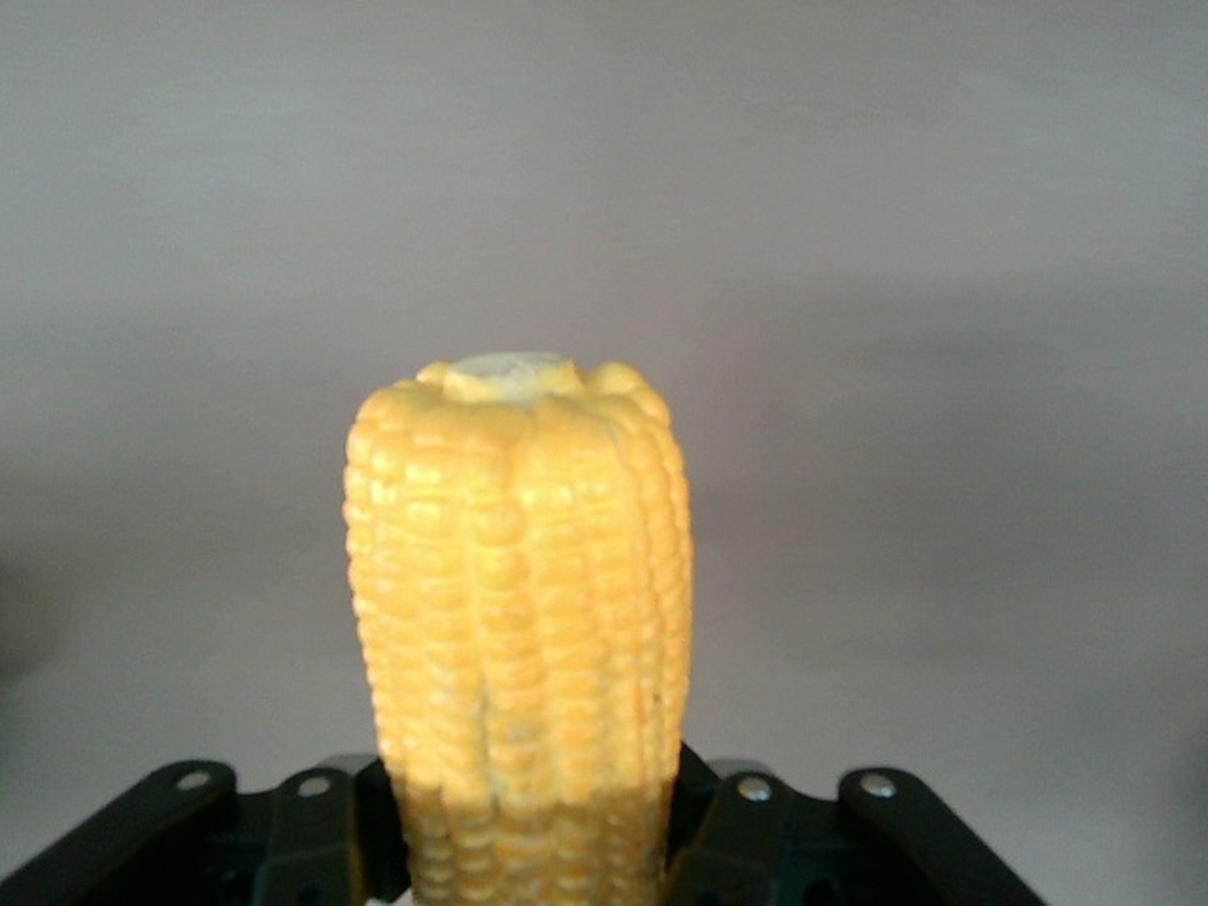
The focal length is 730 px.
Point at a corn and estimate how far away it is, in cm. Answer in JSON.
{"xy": [518, 489], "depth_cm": 10.8}
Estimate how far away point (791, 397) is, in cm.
34.5
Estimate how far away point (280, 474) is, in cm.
37.3
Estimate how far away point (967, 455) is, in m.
0.351
